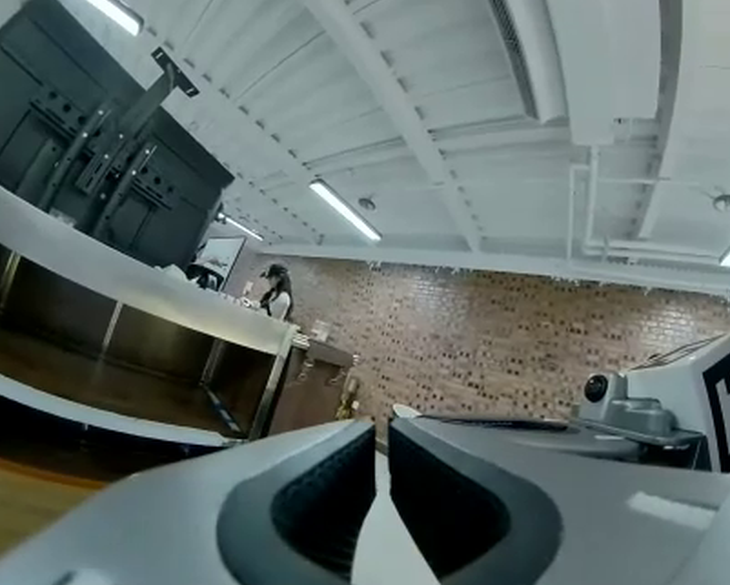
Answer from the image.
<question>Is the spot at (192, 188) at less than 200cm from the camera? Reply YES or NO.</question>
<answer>YES.</answer>
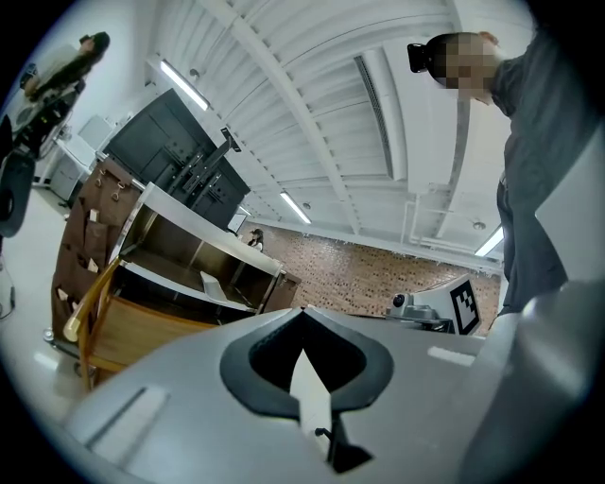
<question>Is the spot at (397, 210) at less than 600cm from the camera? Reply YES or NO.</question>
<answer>YES.</answer>
